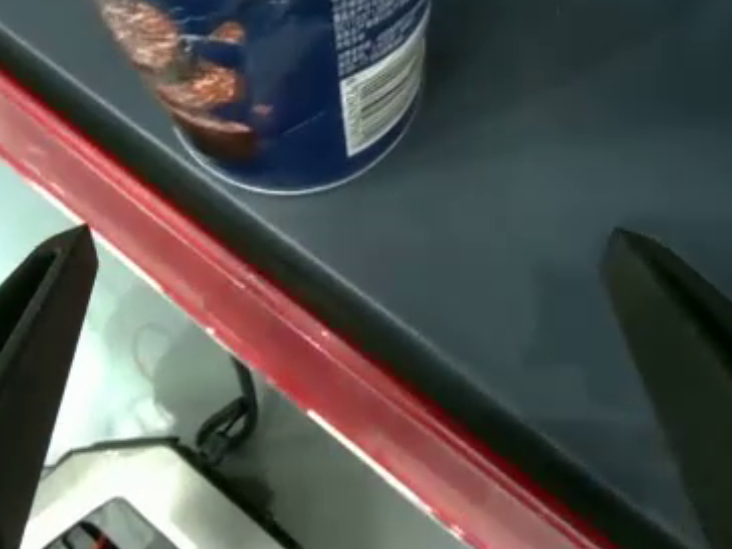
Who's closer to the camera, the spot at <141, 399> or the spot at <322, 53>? spot at <322, 53>
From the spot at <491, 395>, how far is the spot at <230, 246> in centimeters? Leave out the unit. 7.2
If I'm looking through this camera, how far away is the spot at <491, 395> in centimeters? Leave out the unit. 15.0
